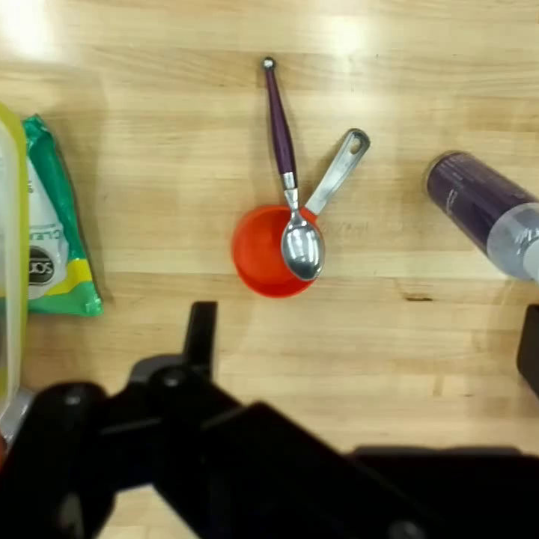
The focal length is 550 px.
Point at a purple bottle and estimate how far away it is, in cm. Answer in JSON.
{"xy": [499, 214], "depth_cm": 34.4}
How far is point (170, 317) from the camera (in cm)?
50.3
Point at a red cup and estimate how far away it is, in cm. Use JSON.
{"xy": [263, 272], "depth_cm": 44.8}
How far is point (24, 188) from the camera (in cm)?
36.6
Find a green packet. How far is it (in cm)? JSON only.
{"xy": [64, 294], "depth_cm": 44.9}
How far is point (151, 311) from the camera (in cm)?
49.9
